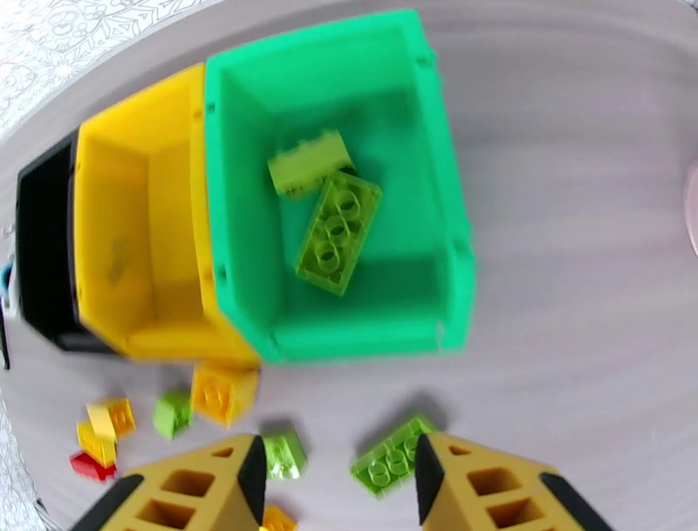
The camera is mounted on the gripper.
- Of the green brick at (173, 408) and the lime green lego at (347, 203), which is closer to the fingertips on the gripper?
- The lime green lego
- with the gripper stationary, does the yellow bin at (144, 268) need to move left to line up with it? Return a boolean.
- False
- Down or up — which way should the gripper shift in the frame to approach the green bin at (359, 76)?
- Up
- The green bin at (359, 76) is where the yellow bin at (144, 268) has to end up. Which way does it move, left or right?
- Right
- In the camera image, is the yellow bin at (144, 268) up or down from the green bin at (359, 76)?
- Down
